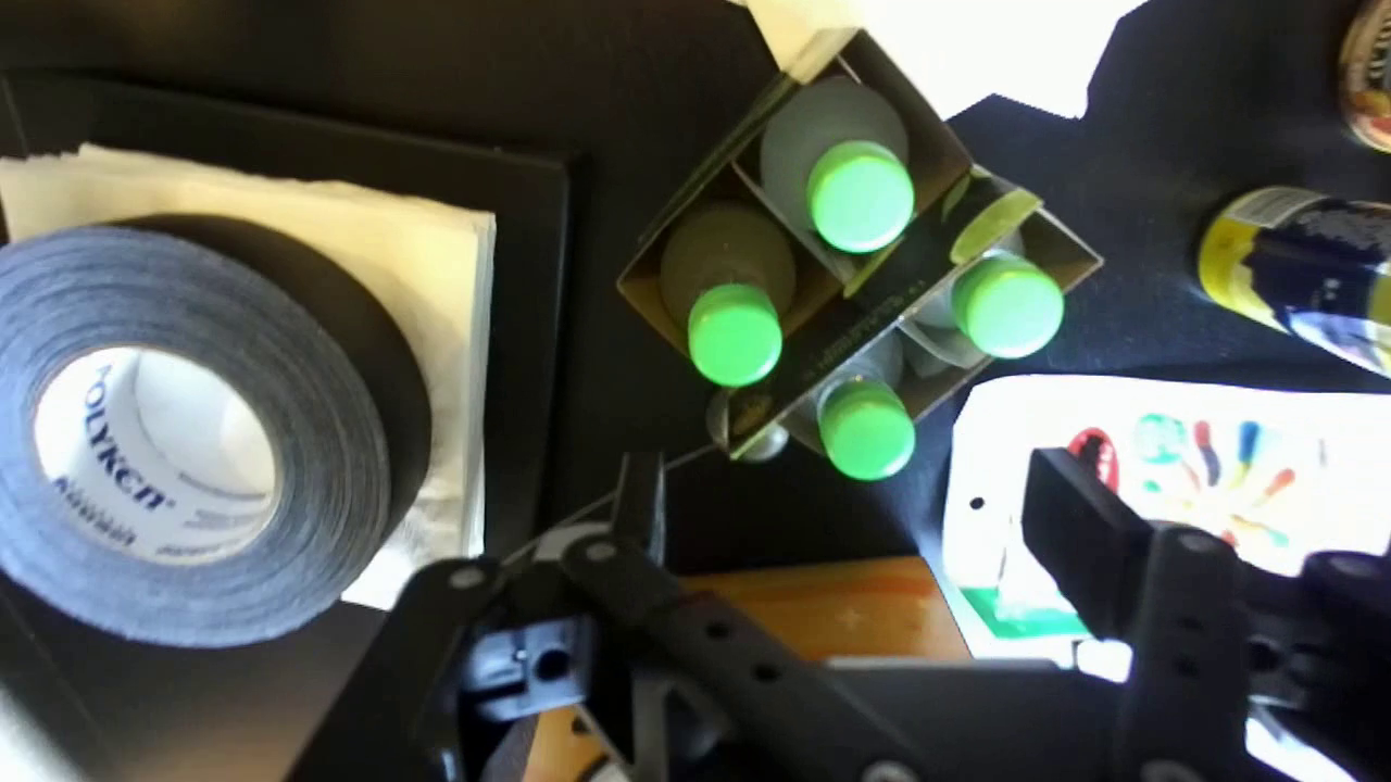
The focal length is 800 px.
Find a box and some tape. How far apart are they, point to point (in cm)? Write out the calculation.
Box: pixel (862, 291), depth ≈ 23.8 cm
Tape: pixel (214, 408), depth ≈ 31.4 cm
Offset in the image plane ≈ 24.2 cm
Depth offset = 31.4 − 23.8 = 7.6 cm
Distance = √(offset in the image plane² + depth offset²) = √(24.2² + 7.6²) = 25.4 cm
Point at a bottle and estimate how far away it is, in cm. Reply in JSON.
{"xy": [838, 186], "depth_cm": 19.4}
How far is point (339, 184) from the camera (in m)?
0.325
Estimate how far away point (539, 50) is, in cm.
34.2
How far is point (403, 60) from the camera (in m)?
0.345
